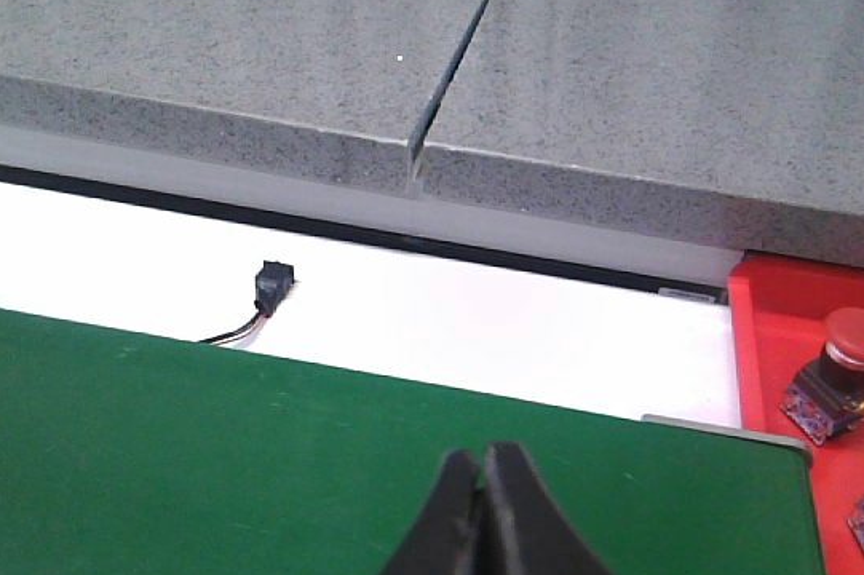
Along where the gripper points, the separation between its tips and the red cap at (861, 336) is 28cm.
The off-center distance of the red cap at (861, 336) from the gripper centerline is 20cm to the right.
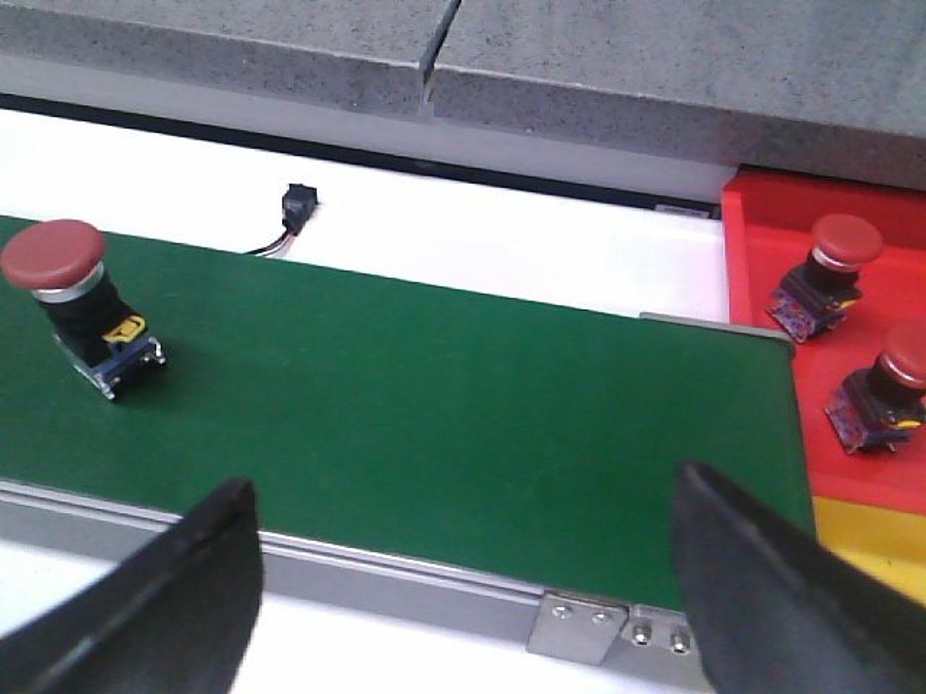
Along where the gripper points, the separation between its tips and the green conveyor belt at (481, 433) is 18cm.
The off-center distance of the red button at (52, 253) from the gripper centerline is 16cm to the left.
